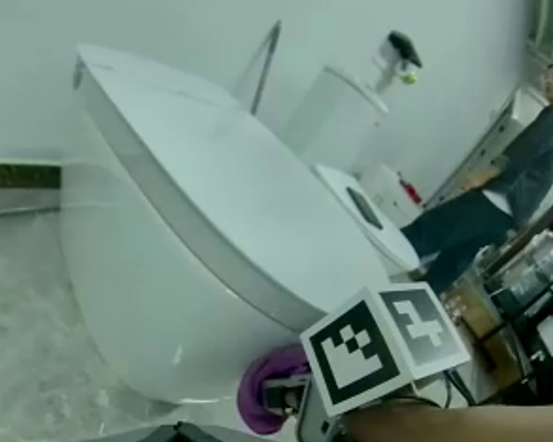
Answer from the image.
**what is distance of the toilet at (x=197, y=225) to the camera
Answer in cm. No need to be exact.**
Around 28 centimetres.

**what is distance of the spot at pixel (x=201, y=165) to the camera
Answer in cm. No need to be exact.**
Around 34 centimetres.

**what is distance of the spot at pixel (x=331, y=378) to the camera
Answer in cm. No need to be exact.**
Around 17 centimetres.

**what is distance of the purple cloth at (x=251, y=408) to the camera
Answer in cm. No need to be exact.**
Around 25 centimetres.

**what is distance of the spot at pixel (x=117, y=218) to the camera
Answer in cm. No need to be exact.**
Around 36 centimetres.

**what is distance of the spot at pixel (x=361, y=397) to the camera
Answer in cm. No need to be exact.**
Around 15 centimetres.

